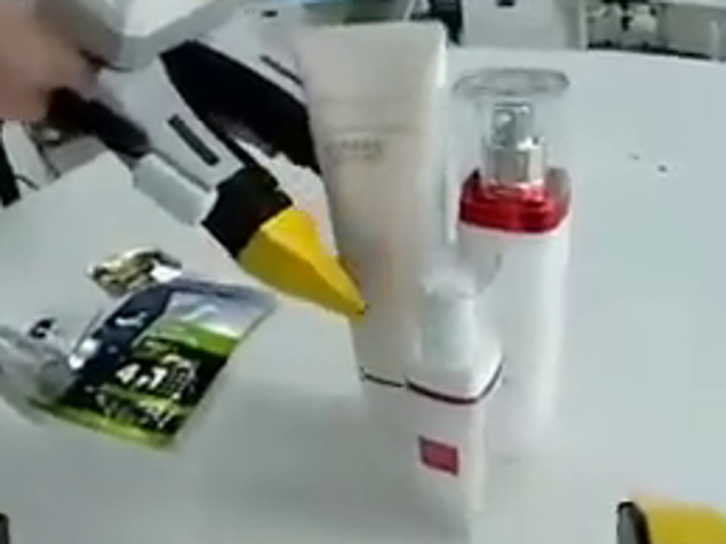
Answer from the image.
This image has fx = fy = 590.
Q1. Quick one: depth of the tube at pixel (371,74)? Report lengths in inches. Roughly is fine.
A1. 8 inches.

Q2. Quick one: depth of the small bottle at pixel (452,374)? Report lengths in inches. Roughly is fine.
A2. 7 inches.

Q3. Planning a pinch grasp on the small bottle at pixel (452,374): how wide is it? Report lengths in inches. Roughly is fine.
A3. Around 1 inch, I'd say.

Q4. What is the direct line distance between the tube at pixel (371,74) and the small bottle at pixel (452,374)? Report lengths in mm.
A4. roughly 108 millimeters

